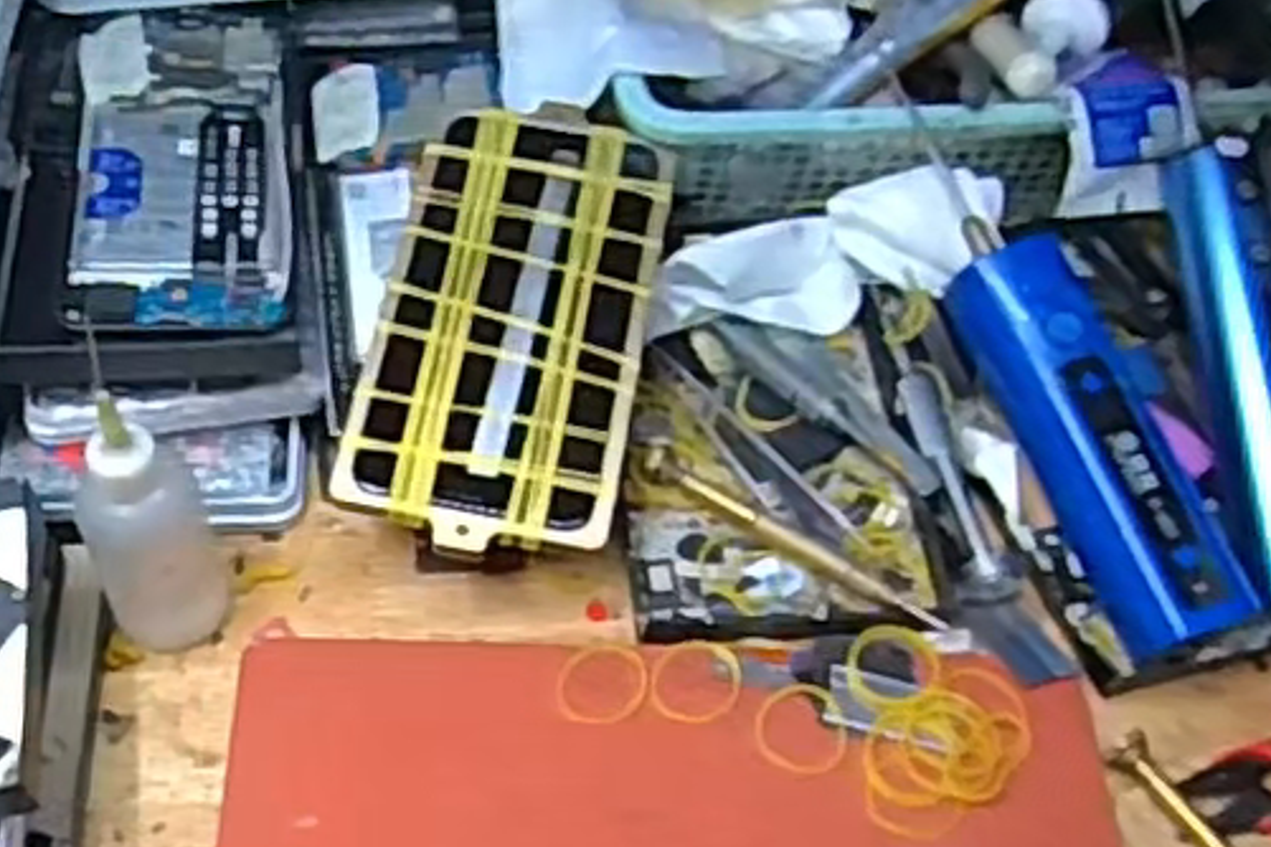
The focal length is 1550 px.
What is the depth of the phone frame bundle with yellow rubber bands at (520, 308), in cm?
50.0
